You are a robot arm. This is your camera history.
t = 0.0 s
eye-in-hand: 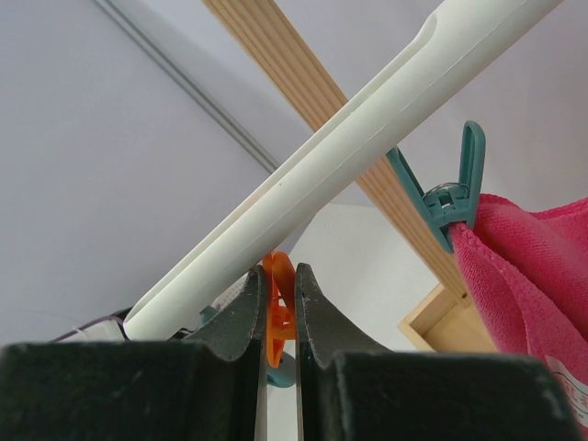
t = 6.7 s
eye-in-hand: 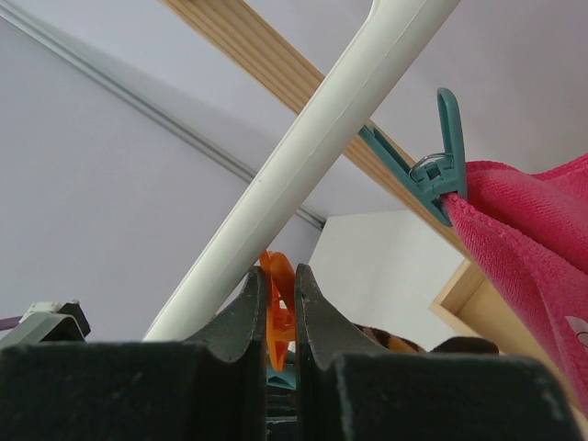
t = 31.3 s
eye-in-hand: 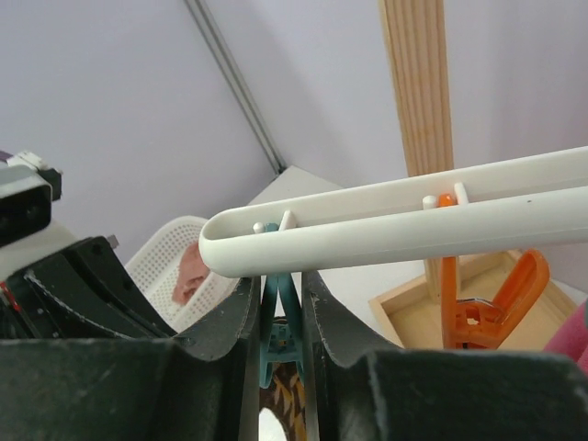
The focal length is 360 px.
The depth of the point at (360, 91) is 56.6 cm.
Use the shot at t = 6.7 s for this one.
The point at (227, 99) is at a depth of 68.9 cm.
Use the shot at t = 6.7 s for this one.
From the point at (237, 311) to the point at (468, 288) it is 54.9 cm.
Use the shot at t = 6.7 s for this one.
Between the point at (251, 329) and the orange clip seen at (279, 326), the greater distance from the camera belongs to the orange clip seen at (279, 326).
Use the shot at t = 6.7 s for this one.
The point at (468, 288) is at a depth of 55.7 cm.
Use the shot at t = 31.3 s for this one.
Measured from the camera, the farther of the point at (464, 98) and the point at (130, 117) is the point at (130, 117).
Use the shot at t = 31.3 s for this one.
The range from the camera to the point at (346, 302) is 63.4 cm.
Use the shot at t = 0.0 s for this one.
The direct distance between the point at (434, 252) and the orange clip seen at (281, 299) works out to 39.6 cm.
